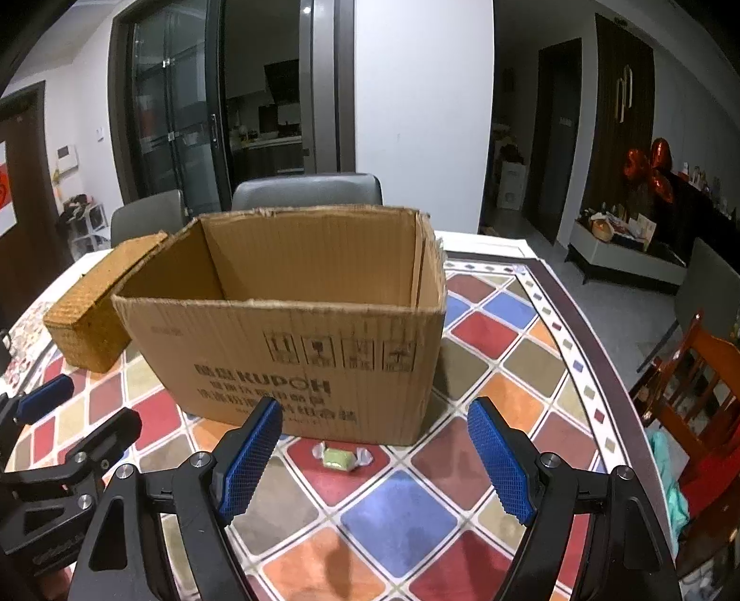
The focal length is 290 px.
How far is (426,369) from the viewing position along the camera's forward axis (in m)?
0.156

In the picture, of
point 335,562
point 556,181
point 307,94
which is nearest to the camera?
point 335,562

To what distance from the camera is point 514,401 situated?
25.3cm

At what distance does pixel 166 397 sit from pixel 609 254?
241.2 centimetres

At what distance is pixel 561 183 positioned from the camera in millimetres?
2121

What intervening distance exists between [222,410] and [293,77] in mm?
3651

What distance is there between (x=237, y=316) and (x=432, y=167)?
1.251 metres

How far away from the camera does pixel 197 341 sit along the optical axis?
16.0 cm

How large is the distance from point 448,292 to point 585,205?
7.345 ft

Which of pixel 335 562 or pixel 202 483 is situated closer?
pixel 202 483

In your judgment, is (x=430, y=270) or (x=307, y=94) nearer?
(x=430, y=270)

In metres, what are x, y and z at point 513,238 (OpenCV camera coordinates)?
(1.295, -0.579, 2.389)

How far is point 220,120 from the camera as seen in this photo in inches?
45.82

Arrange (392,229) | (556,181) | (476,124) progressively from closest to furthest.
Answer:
(392,229), (476,124), (556,181)

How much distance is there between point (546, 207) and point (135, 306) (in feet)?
10.334

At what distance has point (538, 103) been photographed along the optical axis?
219.2 cm

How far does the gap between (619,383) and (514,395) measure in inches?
6.31

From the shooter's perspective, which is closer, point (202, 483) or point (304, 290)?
point (202, 483)

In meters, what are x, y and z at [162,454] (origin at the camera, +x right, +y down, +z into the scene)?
(-0.201, 0.143, 0.199)

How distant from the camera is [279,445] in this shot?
0.222m

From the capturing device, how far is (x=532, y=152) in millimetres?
2559

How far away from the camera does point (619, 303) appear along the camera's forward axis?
160.4 cm

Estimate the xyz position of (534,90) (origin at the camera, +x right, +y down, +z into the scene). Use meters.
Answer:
(1.767, -2.353, 2.213)
